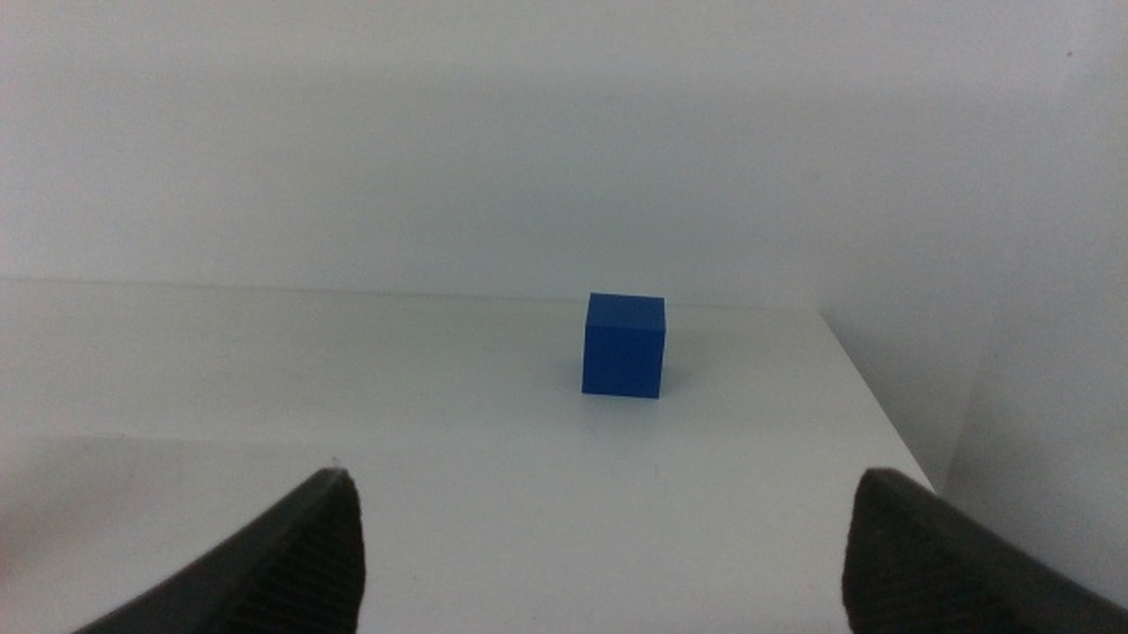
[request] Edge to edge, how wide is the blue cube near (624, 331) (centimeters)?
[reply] 4.8 centimeters wide.
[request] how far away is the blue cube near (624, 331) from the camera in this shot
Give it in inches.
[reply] It's about 19.4 inches away.
